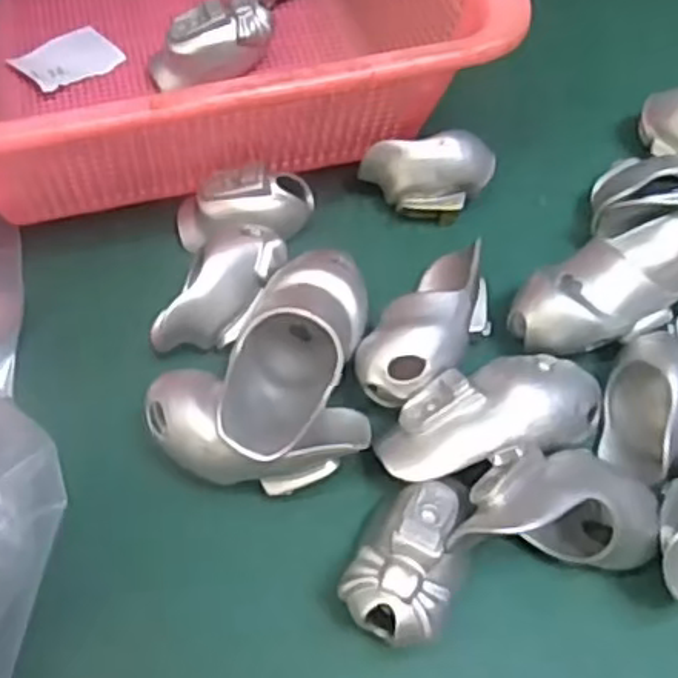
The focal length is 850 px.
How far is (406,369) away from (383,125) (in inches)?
4.72

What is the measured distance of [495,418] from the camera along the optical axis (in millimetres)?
306

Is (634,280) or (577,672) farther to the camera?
(634,280)

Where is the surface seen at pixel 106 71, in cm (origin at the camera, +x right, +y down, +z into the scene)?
(-12.0, -13.9, 42.3)

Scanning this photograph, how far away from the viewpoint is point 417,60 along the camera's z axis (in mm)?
309

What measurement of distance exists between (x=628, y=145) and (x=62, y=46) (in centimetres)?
28.7

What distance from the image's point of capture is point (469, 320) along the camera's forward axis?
1.104 ft

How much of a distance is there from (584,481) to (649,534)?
2.9 centimetres

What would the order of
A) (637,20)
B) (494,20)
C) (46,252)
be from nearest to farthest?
(494,20) → (46,252) → (637,20)

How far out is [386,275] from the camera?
1.260ft

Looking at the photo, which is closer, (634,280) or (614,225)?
(634,280)

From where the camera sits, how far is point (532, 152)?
1.362 feet

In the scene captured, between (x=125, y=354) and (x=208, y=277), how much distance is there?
4.9 centimetres

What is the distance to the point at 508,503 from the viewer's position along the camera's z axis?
27.7 centimetres

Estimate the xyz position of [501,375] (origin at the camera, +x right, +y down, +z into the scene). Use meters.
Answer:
(0.057, 0.012, 0.314)

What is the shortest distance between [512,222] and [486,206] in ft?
0.05

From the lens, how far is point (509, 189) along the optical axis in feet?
1.32

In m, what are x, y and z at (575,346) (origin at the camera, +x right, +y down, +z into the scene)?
(0.089, 0.002, 0.338)

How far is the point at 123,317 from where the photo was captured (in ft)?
1.16

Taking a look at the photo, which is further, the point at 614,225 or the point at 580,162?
the point at 580,162

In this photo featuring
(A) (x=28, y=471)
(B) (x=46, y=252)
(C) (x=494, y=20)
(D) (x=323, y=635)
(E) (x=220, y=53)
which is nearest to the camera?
(A) (x=28, y=471)

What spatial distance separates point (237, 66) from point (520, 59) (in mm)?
149

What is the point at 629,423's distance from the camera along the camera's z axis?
13.27 inches
